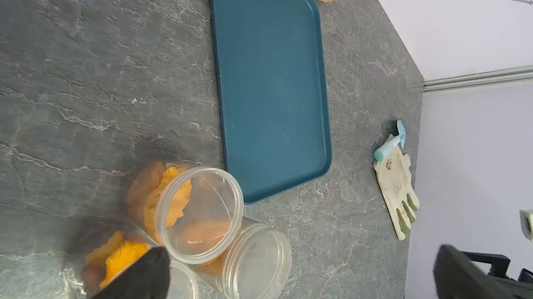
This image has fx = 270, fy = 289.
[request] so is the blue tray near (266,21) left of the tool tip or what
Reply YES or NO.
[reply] YES
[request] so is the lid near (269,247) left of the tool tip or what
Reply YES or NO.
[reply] YES
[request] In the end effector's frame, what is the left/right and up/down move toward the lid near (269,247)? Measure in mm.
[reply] left 23 mm; down 121 mm
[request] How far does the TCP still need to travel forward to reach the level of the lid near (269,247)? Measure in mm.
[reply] ~99 mm
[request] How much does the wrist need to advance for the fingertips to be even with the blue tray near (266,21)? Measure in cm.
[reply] ~35.9 cm
